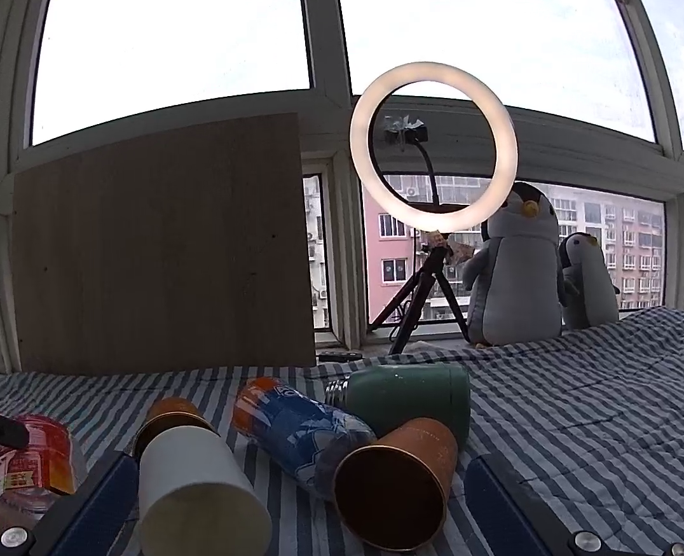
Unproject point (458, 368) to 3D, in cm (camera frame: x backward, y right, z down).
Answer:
(-32.5, 10.2, 7.5)

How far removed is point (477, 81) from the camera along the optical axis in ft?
1.505

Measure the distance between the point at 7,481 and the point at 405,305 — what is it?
58.6 cm

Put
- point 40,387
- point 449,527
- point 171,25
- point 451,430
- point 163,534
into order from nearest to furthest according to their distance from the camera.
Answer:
1. point 163,534
2. point 449,527
3. point 451,430
4. point 40,387
5. point 171,25

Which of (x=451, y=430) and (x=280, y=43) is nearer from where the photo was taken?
(x=451, y=430)

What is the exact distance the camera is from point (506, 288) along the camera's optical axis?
62.9cm

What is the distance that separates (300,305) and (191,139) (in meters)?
0.325

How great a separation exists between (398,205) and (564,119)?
471 millimetres

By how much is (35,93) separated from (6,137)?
11.6 cm

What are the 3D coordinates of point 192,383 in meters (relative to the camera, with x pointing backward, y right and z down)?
(-0.500, -0.206, 0.142)

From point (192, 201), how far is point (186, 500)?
0.500m

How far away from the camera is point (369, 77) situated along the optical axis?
66.9 cm

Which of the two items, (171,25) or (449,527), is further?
(171,25)

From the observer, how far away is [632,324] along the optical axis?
579 millimetres

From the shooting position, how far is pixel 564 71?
0.726m

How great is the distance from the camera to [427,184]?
63.0cm

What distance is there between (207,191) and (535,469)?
1.851ft

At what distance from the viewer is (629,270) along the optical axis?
80.9cm

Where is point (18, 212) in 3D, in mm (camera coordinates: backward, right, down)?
(-550, -597, -155)

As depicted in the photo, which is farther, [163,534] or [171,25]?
[171,25]

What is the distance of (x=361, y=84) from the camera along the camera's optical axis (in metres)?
0.668

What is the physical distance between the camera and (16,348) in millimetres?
602

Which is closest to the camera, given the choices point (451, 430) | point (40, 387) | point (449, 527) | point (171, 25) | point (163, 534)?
point (163, 534)
